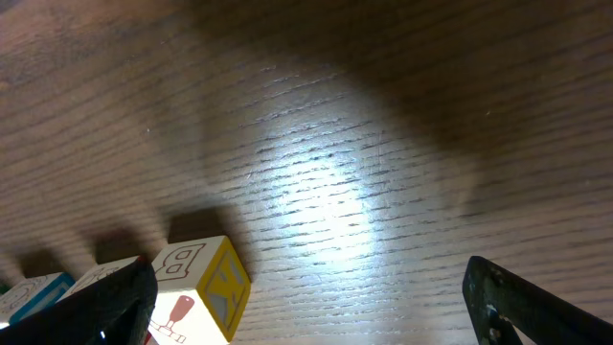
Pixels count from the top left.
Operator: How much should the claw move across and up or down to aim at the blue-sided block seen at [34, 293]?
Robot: Left 126 mm, down 41 mm.
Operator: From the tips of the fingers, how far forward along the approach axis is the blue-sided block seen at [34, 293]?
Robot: 35 mm.
